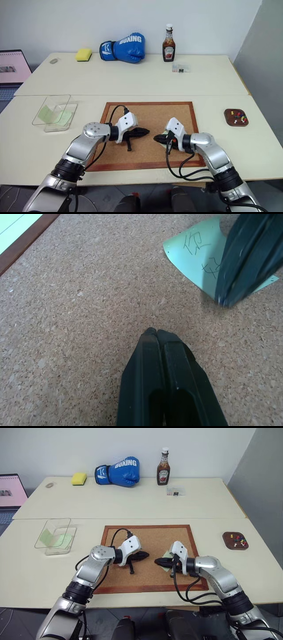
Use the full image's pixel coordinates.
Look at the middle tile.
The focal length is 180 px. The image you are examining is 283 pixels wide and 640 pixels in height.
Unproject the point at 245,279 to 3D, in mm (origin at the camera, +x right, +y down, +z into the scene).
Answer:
(59, -24, 98)

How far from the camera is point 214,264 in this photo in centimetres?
13.4

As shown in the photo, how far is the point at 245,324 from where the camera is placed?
0.351 ft

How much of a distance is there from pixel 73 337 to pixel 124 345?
3.5 centimetres

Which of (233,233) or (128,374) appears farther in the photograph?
(233,233)

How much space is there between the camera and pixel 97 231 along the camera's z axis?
171 millimetres

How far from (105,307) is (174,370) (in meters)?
0.08

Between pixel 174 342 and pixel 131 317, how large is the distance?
0.04m

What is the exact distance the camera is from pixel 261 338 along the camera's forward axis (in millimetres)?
102

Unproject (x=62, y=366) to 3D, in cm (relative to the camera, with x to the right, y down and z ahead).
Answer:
(-4.7, 2.7, 10.4)

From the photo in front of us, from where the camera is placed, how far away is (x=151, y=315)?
11.6 centimetres

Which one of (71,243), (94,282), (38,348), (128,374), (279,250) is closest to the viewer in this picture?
(128,374)

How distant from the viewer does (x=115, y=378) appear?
97 mm

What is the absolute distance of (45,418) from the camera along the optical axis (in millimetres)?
90

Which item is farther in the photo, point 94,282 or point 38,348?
point 94,282

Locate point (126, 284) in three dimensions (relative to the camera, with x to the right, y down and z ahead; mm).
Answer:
(-11, -28, 132)

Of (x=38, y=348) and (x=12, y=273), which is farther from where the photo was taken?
(x=12, y=273)

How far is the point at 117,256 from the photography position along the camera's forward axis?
148 millimetres

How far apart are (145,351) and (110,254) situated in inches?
4.35

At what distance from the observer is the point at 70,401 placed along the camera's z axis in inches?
3.68

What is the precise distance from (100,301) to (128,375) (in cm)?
7.5

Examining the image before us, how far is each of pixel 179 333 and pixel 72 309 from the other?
0.08 m

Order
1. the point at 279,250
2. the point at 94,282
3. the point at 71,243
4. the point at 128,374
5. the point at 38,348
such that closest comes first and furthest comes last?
the point at 128,374 < the point at 279,250 < the point at 38,348 < the point at 94,282 < the point at 71,243
